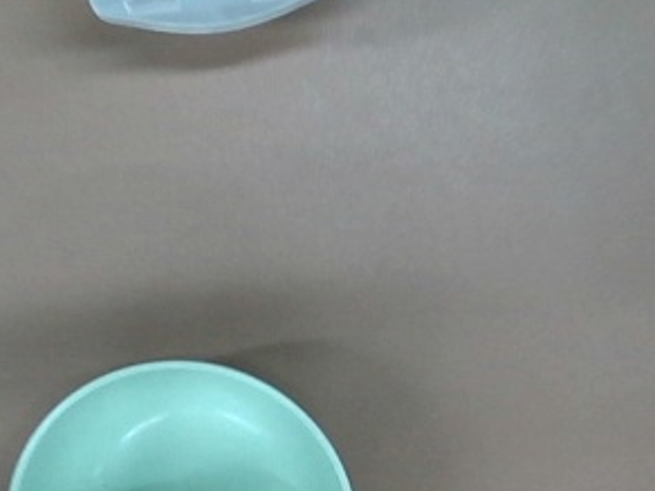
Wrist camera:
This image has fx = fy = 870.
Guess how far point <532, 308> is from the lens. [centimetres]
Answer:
36.1
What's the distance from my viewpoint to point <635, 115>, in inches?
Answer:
14.0
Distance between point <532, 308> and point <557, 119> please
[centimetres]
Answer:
7.6
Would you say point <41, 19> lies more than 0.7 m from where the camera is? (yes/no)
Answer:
No
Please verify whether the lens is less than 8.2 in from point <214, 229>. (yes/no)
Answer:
No
